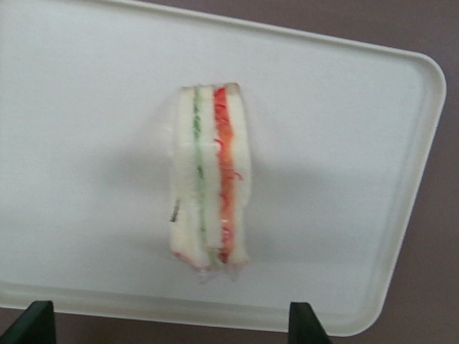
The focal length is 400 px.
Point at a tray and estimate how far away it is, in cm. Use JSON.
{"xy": [75, 73], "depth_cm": 30.9}
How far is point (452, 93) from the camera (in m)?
0.338
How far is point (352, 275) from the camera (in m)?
0.376
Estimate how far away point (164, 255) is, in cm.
35.5
